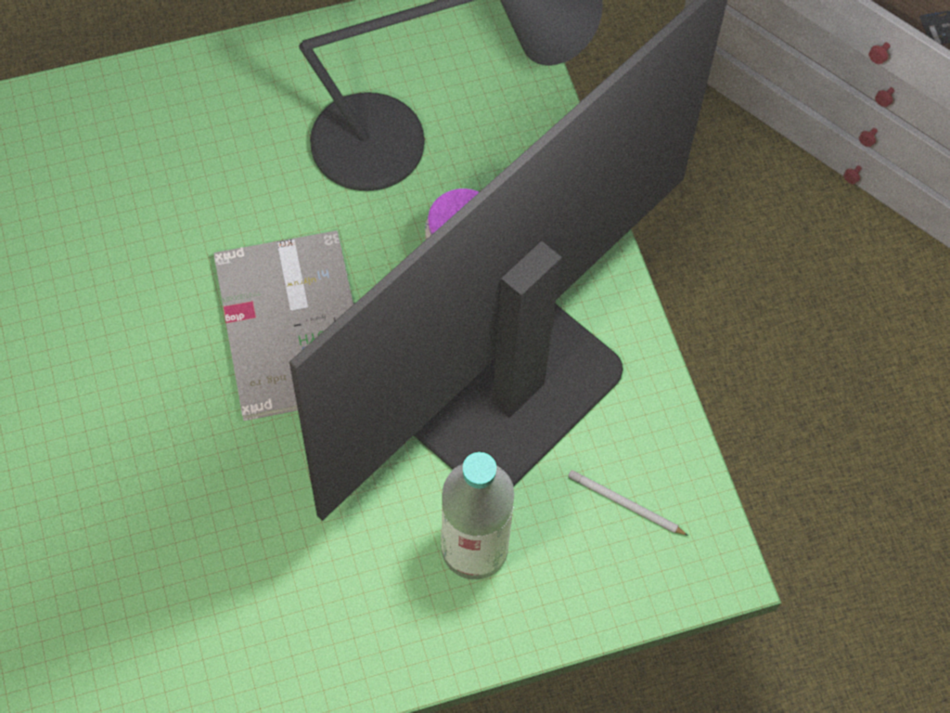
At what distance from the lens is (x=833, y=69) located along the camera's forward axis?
2.53 m

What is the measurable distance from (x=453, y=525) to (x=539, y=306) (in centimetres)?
22.3

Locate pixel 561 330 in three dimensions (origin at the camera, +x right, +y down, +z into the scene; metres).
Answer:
(0.094, -0.028, 1.785)

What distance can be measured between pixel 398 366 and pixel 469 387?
31.0 cm

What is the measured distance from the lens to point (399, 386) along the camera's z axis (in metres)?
1.49

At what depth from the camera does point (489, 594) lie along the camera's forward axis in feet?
5.44

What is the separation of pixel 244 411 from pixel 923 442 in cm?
121.3

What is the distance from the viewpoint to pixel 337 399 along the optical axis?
138.7 cm

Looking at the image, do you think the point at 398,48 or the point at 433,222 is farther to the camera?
the point at 398,48

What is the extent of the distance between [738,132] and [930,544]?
766 mm

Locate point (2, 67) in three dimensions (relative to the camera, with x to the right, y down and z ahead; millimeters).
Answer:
(-802, -490, 2784)

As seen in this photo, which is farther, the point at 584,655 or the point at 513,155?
the point at 513,155

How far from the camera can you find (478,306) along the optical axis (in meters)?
1.51

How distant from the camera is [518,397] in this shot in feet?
5.61

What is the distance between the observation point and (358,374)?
4.551ft

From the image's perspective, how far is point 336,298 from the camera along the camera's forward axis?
5.883 ft
